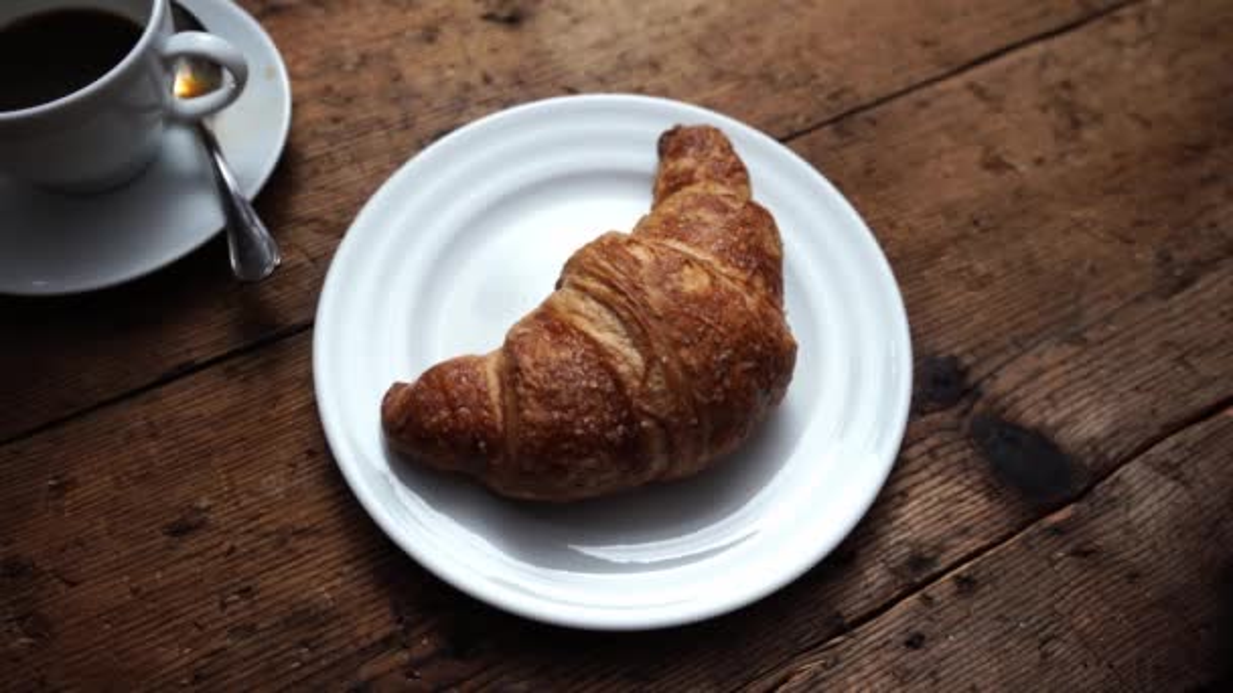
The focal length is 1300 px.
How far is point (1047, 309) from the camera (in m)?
0.508
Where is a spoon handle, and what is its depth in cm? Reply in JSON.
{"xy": [240, 221], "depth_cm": 47.1}
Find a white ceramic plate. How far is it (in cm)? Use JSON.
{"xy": [505, 266], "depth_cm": 48.7}
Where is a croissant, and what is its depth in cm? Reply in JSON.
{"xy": [621, 349], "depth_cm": 42.7}
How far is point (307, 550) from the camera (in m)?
0.443
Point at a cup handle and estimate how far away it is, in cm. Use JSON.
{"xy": [213, 55], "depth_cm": 46.3}
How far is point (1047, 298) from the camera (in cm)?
51.0
